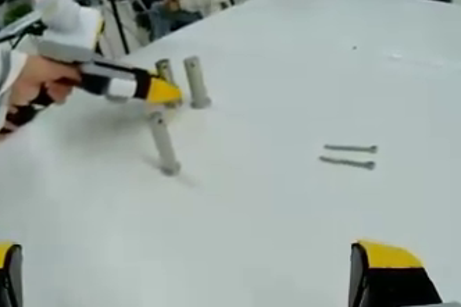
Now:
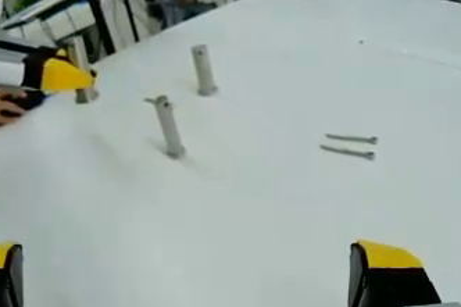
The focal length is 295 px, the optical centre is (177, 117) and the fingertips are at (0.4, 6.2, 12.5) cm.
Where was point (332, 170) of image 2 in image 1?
[331, 181]
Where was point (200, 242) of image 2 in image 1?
[199, 259]
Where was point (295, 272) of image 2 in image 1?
[295, 284]
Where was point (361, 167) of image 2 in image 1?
[361, 177]
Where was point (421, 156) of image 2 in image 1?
[420, 162]
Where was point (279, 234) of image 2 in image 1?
[279, 248]
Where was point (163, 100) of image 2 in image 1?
[157, 117]
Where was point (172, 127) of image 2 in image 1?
[167, 143]
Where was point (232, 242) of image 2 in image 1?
[232, 258]
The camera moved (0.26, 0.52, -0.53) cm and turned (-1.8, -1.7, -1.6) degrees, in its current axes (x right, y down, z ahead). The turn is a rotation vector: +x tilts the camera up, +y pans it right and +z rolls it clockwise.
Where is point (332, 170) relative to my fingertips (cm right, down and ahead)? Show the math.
Match in image 1: (331, 181)
Lens distortion: too large to triangulate
Estimated depth: about 22.1 cm
Right of the camera: about 13.1 cm
Down from the camera: about 4.5 cm
From the fingertips = (right, down, depth) - fingertips = (13.1, 4.5, 22.1) - (0.4, 6.2, 12.5) = (12.7, -1.7, 9.6) cm
Between the fingers? no
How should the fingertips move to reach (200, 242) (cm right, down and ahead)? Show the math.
Match in image 1: (199, 259)
Lens distortion: too large to triangulate
Estimated depth: about 19.8 cm
Right of the camera: about 1.7 cm
Down from the camera: about 9.0 cm
From the fingertips = (right, down, depth) - fingertips = (1.7, 9.0, 19.8) - (0.4, 6.2, 12.5) = (1.3, 2.8, 7.3) cm
Between the fingers? no
